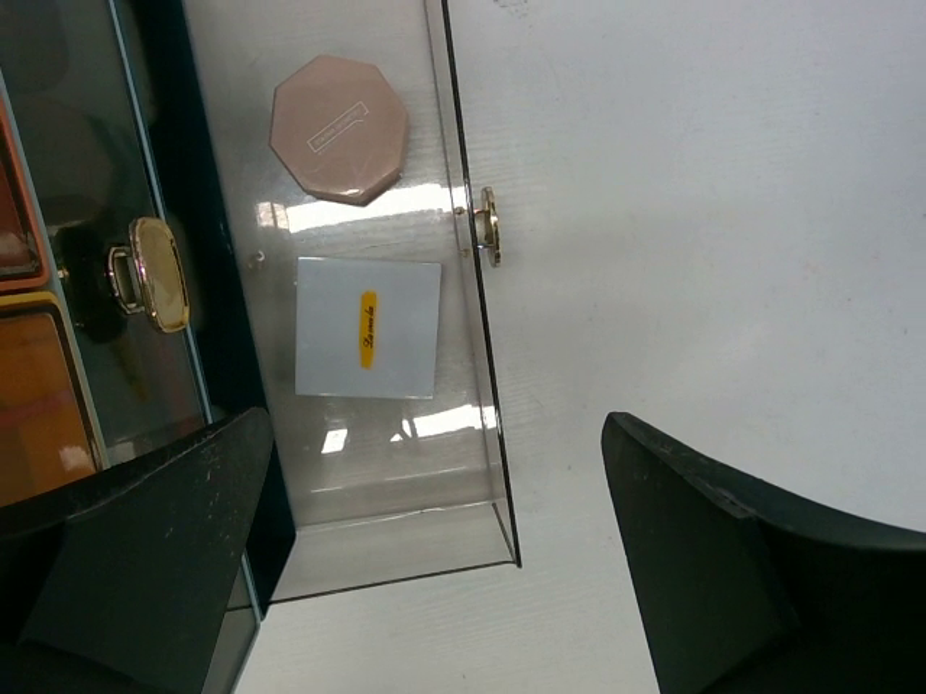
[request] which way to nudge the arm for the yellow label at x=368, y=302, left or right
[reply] left
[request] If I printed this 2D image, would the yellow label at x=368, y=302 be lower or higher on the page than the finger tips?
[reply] higher
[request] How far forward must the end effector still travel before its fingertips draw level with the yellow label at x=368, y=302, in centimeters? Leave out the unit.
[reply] 13.8
